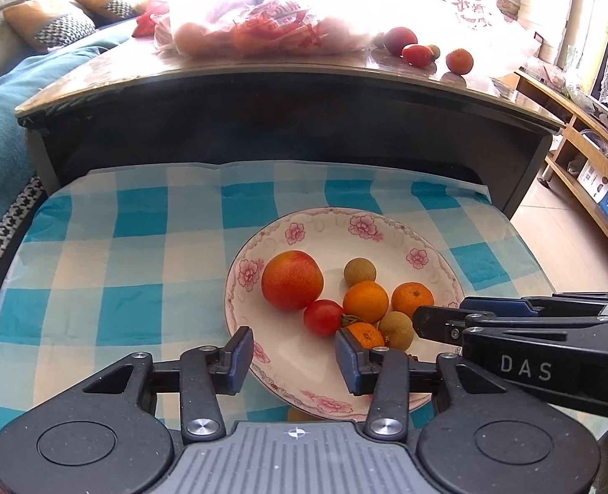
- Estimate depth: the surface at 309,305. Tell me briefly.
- The surface at 309,305 has a depth from the camera of 21.7 cm.
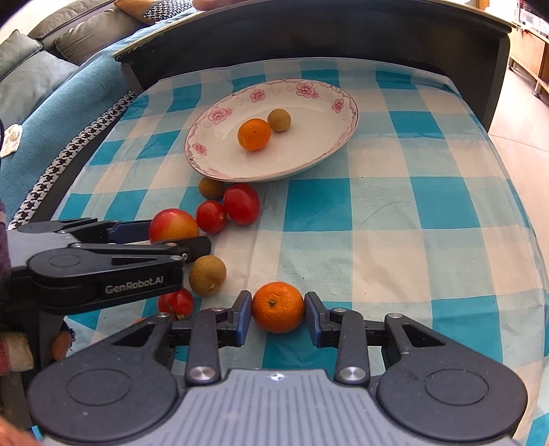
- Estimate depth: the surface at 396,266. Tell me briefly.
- The surface at 396,266 has a depth from the camera of 16.7 cm.
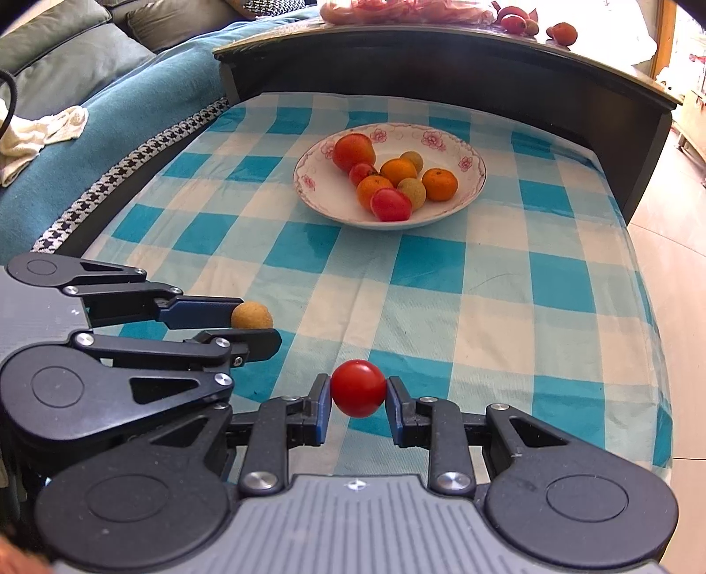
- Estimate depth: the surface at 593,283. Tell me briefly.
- The surface at 593,283 has a depth from the camera of 22.0 cm.
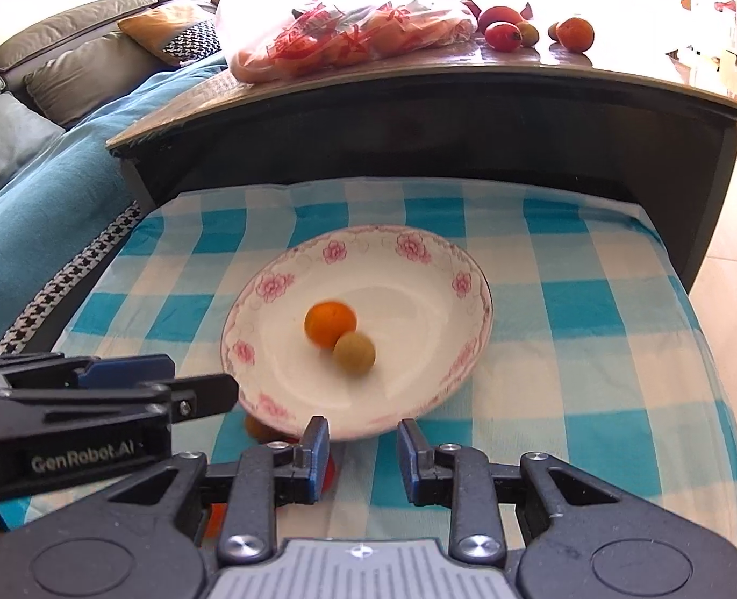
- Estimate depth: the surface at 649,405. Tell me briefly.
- The surface at 649,405 has a depth from the camera of 19.5 cm.
